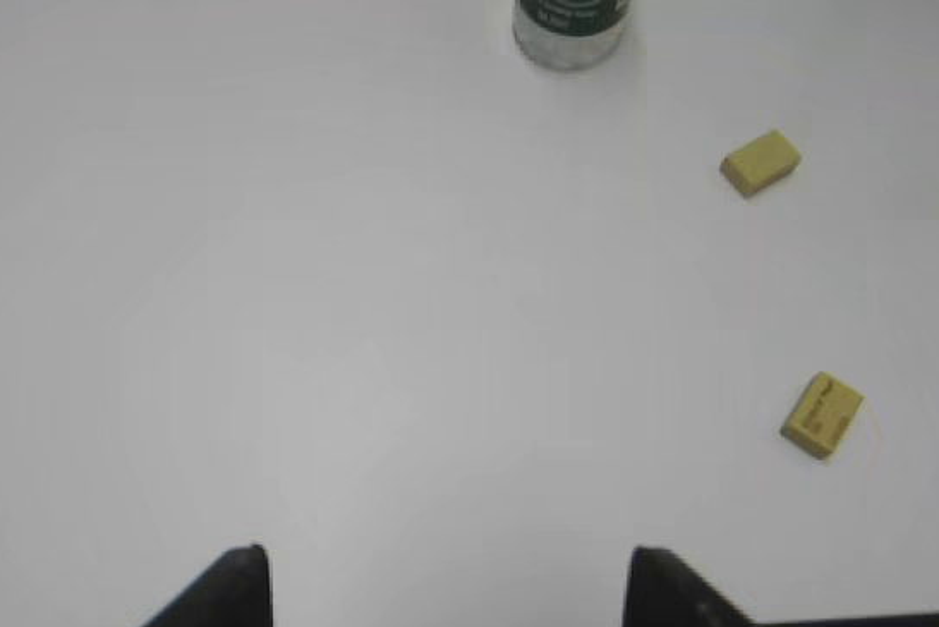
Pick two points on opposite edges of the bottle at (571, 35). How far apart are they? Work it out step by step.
Actual span ≈ 5.3 cm
Edges: (515, 35), (620, 35)
Span in pixels = 620 - 515 = 105 px
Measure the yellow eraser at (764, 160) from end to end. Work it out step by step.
Actual span ≈ 3.4 cm
Edges: (730, 180), (792, 145)
Span in pixels = √((792 - 730)² + (180 - 145)²) = 71 px
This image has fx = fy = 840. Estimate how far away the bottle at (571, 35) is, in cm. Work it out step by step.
Distance from the camera = focal length · actual span / span in pixels = 840 · 5.3 / 105 = 42.4 cm
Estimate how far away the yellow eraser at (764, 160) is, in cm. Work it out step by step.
Distance from the camera = focal length · actual span / span in pixels = 840 · 3.4 / 71 = 40.2 cm
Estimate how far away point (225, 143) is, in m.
0.424
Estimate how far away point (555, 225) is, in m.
0.409
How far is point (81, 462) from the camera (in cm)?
35.8
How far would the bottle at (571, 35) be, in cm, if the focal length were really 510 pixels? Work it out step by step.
Distance from the camera = focal length · actual span / span in pixels = 510 · 5.3 / 105 = 25.7 cm
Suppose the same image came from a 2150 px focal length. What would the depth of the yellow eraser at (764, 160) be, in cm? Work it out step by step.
Distance from the camera = focal length · actual span / span in pixels = 2150 · 3.4 / 71 = 103.0 cm
